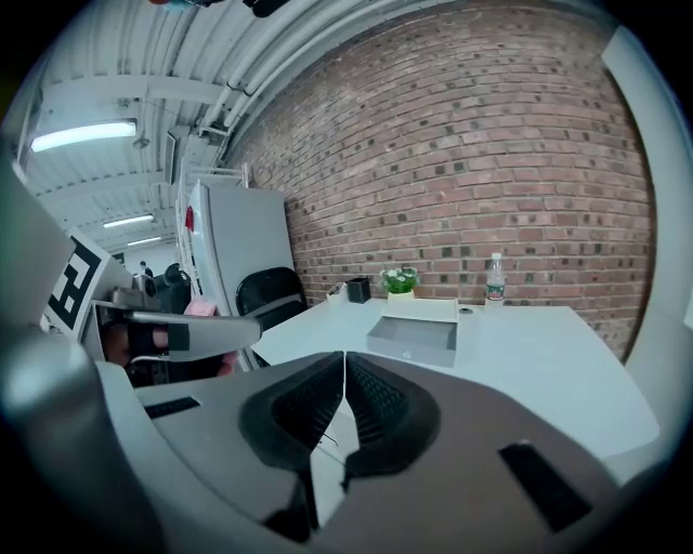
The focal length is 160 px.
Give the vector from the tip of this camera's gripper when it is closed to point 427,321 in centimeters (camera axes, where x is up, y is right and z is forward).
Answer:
(-9.7, 25.2, 36.1)

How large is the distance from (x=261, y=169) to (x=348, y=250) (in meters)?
1.19

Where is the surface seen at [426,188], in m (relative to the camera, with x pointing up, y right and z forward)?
(0.368, 0.337, 0.622)

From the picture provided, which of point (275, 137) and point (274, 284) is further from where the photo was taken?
point (275, 137)

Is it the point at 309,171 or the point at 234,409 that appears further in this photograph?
the point at 309,171

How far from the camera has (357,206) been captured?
32.56 inches

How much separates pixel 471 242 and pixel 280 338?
0.86 meters

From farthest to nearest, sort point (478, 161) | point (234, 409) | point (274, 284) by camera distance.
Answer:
1. point (274, 284)
2. point (478, 161)
3. point (234, 409)

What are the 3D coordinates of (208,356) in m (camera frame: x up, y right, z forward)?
(-0.059, -0.099, 0.088)

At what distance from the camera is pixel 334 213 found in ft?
3.03

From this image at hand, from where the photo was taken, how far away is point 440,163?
0.56 metres

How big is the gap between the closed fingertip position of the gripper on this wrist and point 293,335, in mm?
565

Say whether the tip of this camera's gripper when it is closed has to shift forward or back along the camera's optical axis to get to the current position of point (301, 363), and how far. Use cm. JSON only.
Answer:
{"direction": "back", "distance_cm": 2.3}

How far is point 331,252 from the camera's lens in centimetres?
99.9

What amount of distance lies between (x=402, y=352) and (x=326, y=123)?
122.8 cm

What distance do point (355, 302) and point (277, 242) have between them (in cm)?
63.7

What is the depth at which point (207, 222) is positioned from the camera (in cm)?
65.5

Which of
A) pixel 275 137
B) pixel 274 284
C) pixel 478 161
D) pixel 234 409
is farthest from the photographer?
pixel 275 137

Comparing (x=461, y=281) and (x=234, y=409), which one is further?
(x=461, y=281)

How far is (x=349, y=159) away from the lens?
78.3 centimetres

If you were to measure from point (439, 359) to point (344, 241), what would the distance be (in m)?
0.75

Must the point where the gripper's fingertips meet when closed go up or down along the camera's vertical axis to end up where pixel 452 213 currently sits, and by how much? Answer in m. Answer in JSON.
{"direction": "up", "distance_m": 0.303}

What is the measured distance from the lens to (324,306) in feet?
2.87

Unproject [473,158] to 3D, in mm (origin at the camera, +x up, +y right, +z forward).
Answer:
(464, 504, 477)

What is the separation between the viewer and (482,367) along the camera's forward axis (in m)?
0.29

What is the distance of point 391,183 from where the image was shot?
0.70 meters

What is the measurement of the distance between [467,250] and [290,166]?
1228 millimetres
